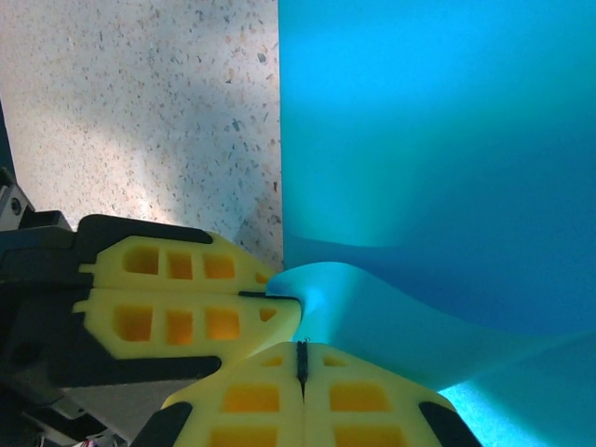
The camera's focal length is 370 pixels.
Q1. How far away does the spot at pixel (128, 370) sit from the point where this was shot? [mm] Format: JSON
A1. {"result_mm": 86}

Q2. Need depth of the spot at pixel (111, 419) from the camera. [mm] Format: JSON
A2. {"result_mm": 93}

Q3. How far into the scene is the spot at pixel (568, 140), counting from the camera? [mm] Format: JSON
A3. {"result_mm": 66}

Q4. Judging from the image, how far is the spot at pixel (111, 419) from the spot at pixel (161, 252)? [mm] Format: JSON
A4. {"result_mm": 46}

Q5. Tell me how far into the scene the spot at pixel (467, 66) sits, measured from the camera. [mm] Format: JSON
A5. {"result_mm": 76}

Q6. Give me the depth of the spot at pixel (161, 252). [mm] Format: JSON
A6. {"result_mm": 112}

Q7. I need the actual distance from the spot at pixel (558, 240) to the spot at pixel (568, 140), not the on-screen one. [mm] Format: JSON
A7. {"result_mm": 19}

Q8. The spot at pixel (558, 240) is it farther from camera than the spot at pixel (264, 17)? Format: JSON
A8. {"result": false}

